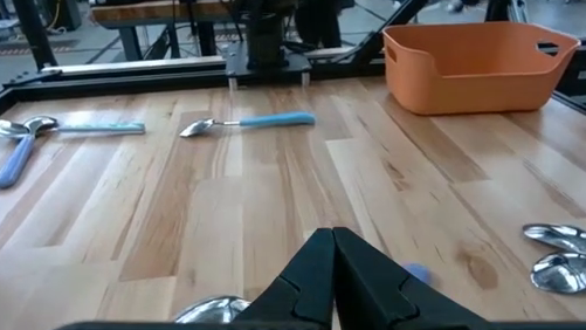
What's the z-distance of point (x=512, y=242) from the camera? 26.0 cm from the camera.
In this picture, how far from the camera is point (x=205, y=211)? Around 31.0 cm.
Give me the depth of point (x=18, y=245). The depth is 28.3 cm.
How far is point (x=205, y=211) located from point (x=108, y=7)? 145.4 cm
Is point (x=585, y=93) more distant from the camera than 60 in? No
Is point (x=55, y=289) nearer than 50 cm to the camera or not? Yes
